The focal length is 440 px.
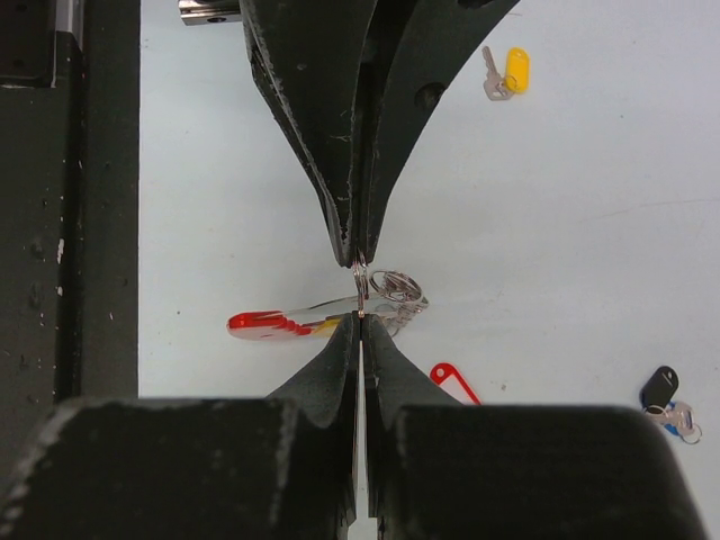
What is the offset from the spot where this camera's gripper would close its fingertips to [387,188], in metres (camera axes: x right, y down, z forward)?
(0.008, -0.042, -0.017)

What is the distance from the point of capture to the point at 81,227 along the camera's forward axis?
0.282 m

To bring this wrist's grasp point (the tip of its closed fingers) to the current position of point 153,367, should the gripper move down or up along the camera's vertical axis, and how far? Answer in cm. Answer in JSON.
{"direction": "down", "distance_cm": 4.1}

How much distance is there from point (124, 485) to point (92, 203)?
0.311m

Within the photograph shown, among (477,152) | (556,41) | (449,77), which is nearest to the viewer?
(449,77)

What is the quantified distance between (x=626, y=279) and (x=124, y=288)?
393 millimetres

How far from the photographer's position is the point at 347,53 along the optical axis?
8.6cm

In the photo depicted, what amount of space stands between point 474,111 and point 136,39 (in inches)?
10.42

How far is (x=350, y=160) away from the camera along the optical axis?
0.119m

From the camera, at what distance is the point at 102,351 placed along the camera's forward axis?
0.268 meters

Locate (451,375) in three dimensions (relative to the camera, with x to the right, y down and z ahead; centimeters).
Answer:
(6.2, 7.3, 31.5)

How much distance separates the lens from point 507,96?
0.384m

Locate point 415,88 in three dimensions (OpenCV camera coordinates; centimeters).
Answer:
(1.2, -4.3, 10.3)

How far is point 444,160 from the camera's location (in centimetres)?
35.4

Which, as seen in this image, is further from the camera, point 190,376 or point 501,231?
point 501,231

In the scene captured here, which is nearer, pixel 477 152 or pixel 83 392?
pixel 83 392

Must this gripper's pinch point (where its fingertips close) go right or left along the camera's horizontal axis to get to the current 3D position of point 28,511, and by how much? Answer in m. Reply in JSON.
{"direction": "left", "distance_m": 0.022}

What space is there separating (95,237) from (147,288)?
50mm

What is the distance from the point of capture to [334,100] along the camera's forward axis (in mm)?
100

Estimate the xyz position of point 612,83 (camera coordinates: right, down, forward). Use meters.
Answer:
(0.241, -0.184, 0.424)

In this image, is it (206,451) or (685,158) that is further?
(685,158)

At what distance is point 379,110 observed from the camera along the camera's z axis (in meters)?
0.106

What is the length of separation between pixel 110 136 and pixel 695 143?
0.527 m

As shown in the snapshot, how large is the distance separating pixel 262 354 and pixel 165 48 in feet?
0.746

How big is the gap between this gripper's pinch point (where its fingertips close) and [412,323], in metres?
0.174

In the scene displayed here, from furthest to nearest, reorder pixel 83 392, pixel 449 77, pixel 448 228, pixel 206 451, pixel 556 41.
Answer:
pixel 556 41
pixel 448 228
pixel 83 392
pixel 449 77
pixel 206 451

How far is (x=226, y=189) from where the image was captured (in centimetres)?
30.2
